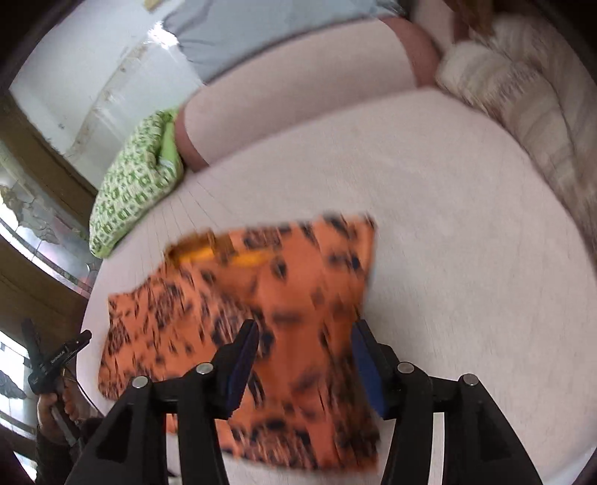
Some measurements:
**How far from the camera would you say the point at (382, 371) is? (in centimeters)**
7.4 centimeters

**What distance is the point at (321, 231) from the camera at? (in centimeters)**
21.5 centimeters

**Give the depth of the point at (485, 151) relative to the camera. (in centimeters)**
20.3 centimeters

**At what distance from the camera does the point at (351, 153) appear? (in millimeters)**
309 millimeters

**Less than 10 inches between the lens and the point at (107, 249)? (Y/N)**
N

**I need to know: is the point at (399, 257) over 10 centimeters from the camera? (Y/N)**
Y

